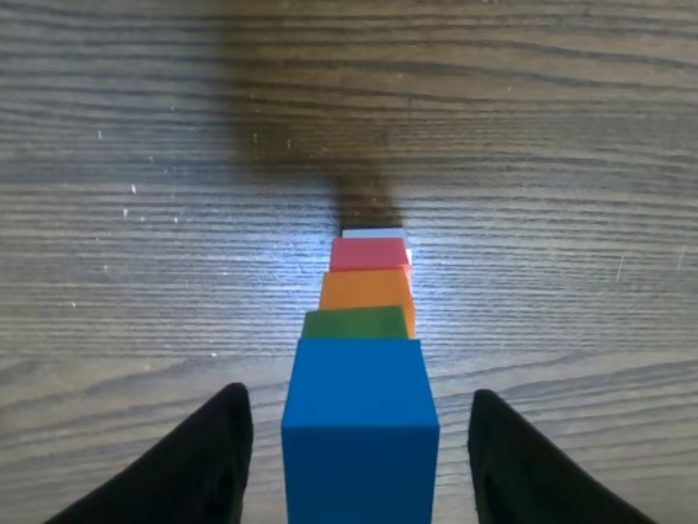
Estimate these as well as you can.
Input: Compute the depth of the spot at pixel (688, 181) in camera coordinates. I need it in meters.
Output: 0.192
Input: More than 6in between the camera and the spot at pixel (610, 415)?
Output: Yes.
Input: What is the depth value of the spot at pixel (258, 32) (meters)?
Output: 0.173
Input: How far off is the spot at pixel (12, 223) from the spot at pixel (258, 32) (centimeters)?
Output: 12.8
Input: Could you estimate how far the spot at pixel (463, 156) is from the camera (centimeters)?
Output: 18.8
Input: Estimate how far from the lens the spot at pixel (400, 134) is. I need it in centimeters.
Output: 18.6
